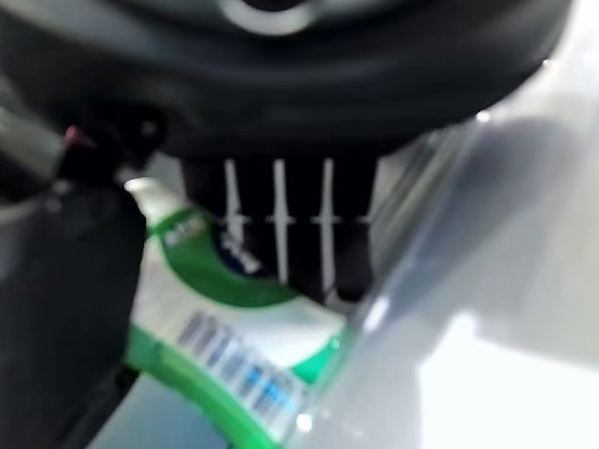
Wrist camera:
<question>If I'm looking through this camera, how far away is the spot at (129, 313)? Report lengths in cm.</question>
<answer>8.7 cm</answer>
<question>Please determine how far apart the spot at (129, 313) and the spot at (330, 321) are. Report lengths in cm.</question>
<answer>5.8 cm</answer>
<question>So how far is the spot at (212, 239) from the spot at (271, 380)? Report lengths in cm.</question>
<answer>4.8 cm</answer>
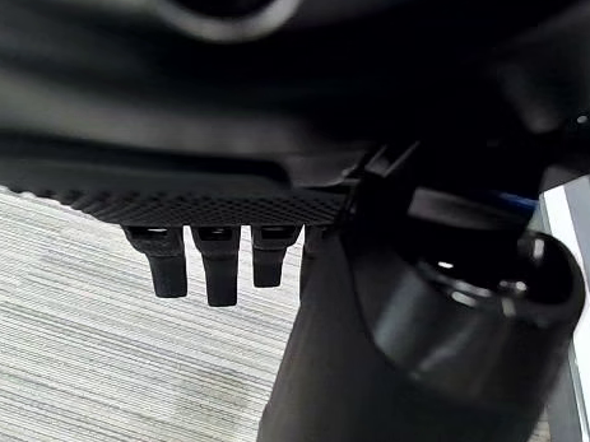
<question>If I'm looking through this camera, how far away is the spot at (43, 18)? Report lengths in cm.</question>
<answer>4.6 cm</answer>
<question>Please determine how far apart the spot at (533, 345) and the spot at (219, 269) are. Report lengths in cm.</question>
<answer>13.6 cm</answer>
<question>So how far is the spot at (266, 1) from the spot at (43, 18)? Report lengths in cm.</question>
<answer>2.6 cm</answer>
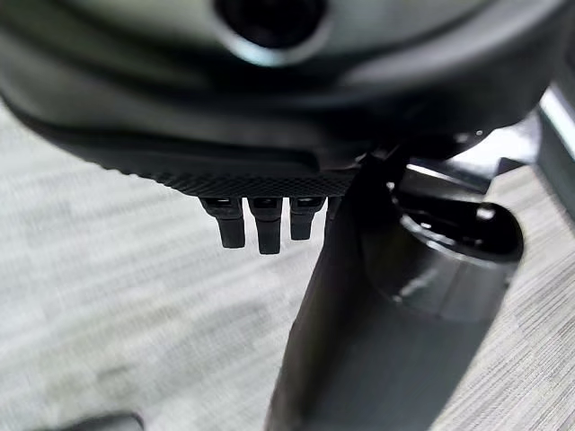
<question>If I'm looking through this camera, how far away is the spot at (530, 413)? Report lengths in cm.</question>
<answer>60.8 cm</answer>
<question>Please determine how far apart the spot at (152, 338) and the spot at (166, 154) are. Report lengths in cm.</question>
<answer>57.7 cm</answer>
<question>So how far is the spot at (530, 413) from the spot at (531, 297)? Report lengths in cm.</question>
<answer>26.2 cm</answer>
